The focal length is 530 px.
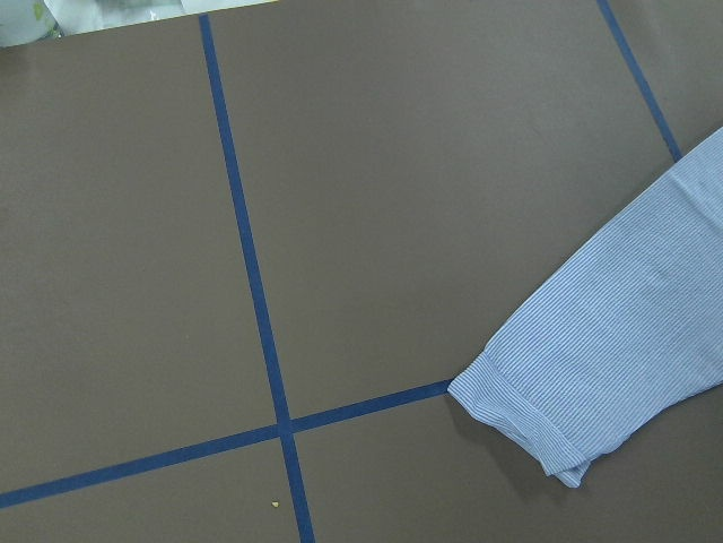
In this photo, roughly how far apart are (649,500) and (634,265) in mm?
188

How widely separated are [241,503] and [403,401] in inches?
5.57

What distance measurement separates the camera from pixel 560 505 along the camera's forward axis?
15.48 inches

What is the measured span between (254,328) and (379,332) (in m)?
0.100

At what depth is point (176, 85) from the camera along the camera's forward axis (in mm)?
485

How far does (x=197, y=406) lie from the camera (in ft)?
1.317

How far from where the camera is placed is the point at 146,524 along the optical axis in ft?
1.232

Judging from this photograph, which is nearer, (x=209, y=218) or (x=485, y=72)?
(x=209, y=218)

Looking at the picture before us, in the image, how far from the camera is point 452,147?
479 millimetres

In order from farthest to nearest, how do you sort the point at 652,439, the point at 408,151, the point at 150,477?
the point at 408,151
the point at 652,439
the point at 150,477

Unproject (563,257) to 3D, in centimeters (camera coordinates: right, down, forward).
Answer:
(17.3, -1.5, 45.3)

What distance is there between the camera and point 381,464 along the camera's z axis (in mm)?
396

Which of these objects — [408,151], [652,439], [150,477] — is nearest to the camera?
[150,477]

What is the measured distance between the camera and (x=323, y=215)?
0.453m

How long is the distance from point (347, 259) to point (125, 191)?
199 mm

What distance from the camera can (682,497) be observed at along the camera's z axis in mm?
398

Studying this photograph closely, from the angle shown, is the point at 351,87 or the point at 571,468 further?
the point at 351,87

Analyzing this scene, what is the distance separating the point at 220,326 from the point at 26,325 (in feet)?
0.498

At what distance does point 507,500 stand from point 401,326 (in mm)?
152

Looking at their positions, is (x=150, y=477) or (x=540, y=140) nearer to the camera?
(x=150, y=477)

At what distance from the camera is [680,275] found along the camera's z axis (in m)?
0.449

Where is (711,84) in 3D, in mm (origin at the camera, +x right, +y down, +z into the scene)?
(343, -187, 514)

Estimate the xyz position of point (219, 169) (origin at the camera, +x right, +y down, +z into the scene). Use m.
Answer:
(-0.125, -0.093, 0.462)
